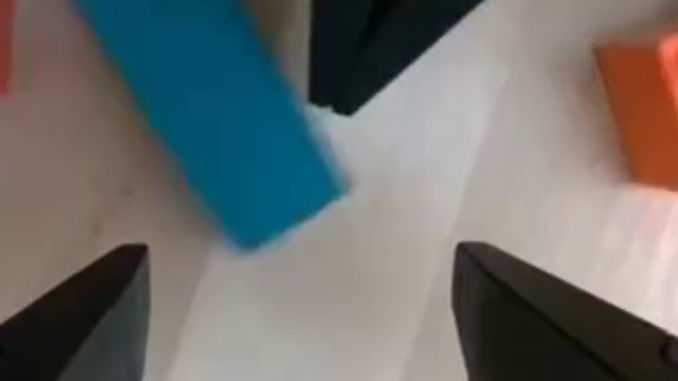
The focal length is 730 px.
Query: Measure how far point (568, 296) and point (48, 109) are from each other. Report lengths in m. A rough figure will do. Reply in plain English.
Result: Going straight from point (568, 296) to point (48, 109) covers 0.09 m.
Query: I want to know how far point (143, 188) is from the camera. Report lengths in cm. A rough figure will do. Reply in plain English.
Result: From the lens, point (143, 188) is about 14 cm away.
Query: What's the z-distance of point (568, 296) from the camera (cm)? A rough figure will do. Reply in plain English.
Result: In this image, the depth of point (568, 296) is roughly 9 cm.
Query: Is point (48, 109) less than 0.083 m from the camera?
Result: no
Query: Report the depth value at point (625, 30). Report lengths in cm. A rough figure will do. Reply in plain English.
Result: From where the picture was taken, point (625, 30) is about 16 cm away.
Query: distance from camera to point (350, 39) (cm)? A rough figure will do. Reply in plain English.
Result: From the viewpoint of this photo, point (350, 39) is 11 cm away.
